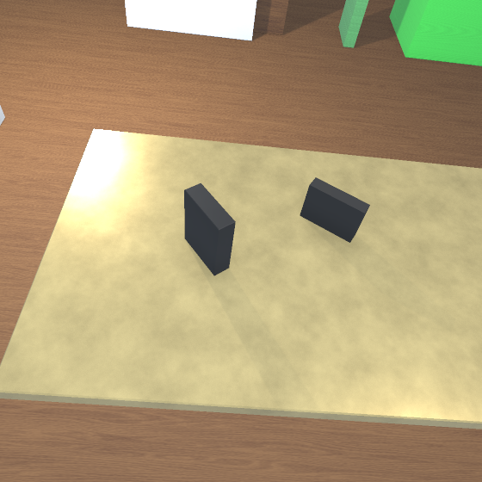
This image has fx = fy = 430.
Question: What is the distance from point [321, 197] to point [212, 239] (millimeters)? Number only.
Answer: 220

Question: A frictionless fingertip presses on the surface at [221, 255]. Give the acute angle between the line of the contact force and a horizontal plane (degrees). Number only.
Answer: 0

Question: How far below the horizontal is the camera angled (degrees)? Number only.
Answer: 52

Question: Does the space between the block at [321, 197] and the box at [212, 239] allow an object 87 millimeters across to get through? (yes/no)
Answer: Yes.

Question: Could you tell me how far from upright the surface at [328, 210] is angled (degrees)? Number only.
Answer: 0

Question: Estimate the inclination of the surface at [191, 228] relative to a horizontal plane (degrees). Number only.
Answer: 90

